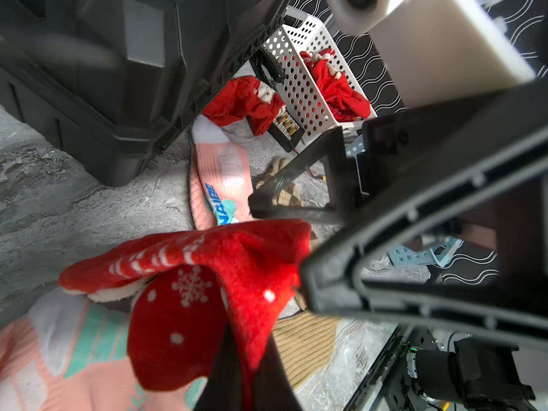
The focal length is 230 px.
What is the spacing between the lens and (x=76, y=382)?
152 mm

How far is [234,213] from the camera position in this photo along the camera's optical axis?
0.286m

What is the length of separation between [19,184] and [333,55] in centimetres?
65.0

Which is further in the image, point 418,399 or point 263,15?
point 418,399

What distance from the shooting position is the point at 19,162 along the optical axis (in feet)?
0.613

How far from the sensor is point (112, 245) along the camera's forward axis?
21.5 centimetres

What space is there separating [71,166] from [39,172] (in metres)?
0.026

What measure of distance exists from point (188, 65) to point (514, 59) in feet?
0.509

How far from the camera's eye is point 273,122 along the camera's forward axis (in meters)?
0.422

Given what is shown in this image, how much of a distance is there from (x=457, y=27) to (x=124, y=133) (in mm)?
183

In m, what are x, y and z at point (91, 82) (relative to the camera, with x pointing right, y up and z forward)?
(-0.112, 0.071, 0.126)

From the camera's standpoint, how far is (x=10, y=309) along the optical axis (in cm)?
15.9

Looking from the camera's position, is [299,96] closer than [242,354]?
No

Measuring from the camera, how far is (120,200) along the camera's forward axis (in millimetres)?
233

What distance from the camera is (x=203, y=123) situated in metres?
0.286

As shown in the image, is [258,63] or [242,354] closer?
[242,354]

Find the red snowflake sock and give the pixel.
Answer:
(197, 285)

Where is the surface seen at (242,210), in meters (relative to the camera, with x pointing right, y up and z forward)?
(-0.044, -0.005, 0.302)
